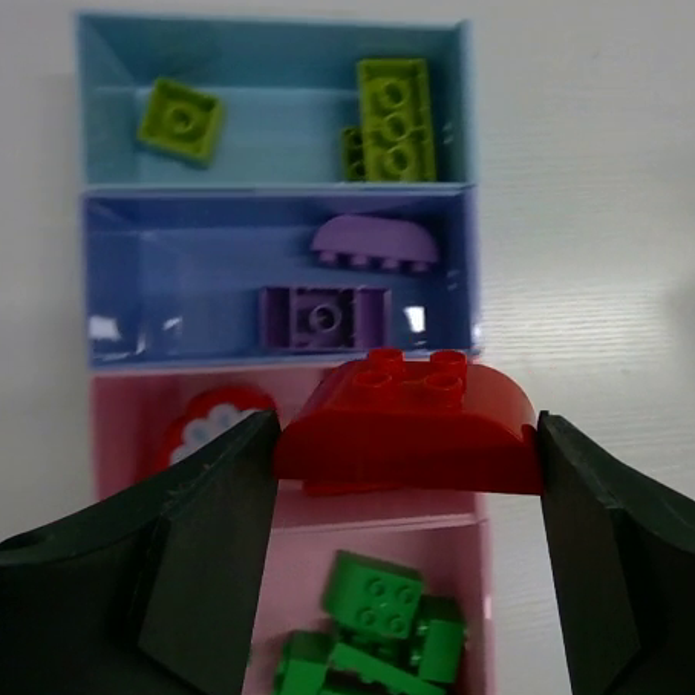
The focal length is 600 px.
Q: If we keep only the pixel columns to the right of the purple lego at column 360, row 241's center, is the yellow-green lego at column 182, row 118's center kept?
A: no
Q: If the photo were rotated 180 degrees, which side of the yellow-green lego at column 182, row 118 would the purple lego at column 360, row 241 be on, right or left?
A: left
